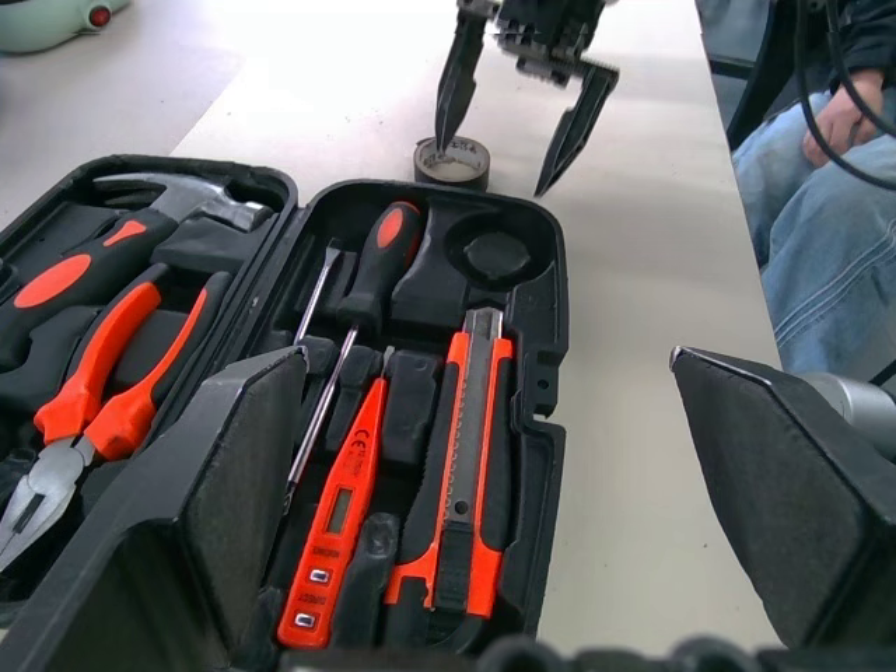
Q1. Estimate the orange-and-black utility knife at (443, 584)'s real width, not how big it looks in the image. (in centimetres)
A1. 3.3 centimetres

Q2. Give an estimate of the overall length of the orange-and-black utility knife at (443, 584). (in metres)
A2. 0.126 metres

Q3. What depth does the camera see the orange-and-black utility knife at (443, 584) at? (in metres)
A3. 0.188 metres

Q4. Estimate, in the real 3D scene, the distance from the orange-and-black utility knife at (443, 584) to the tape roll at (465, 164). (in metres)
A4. 0.258 metres

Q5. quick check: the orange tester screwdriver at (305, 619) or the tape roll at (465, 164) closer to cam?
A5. the orange tester screwdriver

